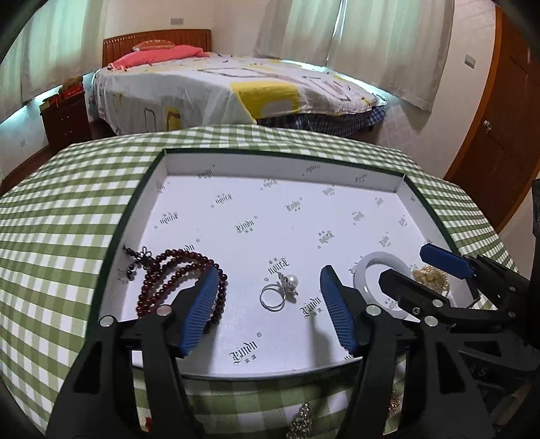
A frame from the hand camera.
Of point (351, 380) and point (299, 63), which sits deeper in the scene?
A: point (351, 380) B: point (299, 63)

B

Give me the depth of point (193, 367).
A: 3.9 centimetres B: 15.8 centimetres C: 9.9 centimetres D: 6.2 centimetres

C

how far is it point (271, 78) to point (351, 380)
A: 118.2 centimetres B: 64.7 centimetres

B

